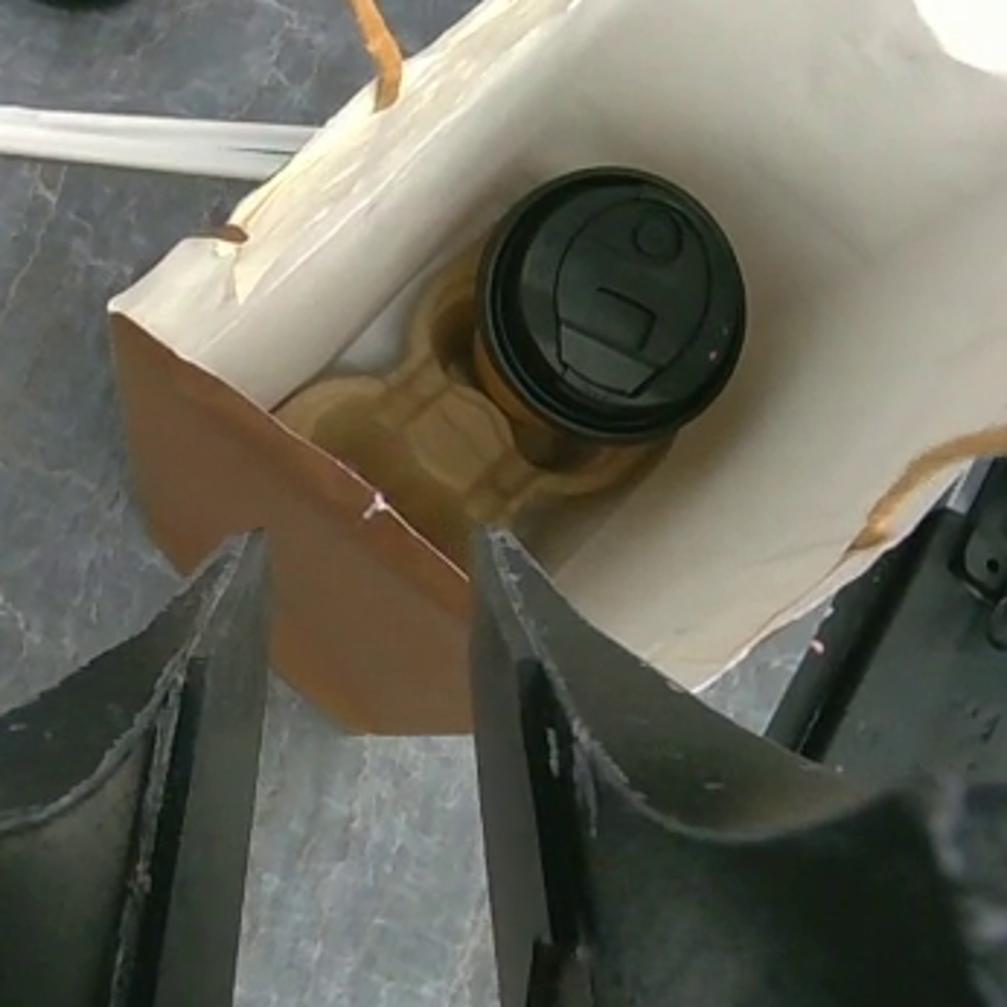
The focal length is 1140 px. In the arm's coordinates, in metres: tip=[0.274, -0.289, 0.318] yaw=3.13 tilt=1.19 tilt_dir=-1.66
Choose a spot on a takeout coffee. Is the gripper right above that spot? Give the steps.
Takeout coffee: at (609, 304)
Spot straight below the gripper: (238, 697)
Gap right in the image ≈ 0.106 m
Gap up in the image ≈ 0.111 m
Image right, in the arm's axes = (cos(yaw), sin(yaw)) = (cos(3.13), sin(3.13)) = (-1.000, 0.012)
Image up, in the arm's axes = (-sin(yaw), cos(yaw)) = (-0.012, -1.000)
Move = gap right · image right + gap up · image up = 0.106 · (-1.000, 0.012) + 0.111 · (-0.012, -1.000) = (-0.107, -0.110) m
Target = tip + move = (0.274, -0.289) + (-0.107, -0.110) = (0.167, -0.399) m
Length of the move = √((-0.107)² + (-0.110)²) = 0.153 m
Lined up (within 0.02 m)? 0.153 ≥ 0.02, so no
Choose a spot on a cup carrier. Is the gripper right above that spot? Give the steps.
Cup carrier: at (406, 426)
Spot straight below the gripper: (238, 697)
Gap right in the image ≈ 0.057 m
Gap up in the image ≈ 0.095 m
Image right, in the arm's axes = (cos(yaw), sin(yaw)) = (cos(3.13), sin(3.13)) = (-1.000, 0.012)
Image up, in the arm's axes = (-sin(yaw), cos(yaw)) = (-0.012, -1.000)
Move = gap right · image right + gap up · image up = 0.057 · (-1.000, 0.012) + 0.095 · (-0.012, -1.000) = (-0.058, -0.094) m
Target = tip + move = (0.274, -0.289) + (-0.058, -0.094) = (0.216, -0.383) m
Length of the move = √((-0.058)² + (-0.094)²) = 0.110 m
Lined up (within 0.02 m)? 0.110 ≥ 0.02, so no
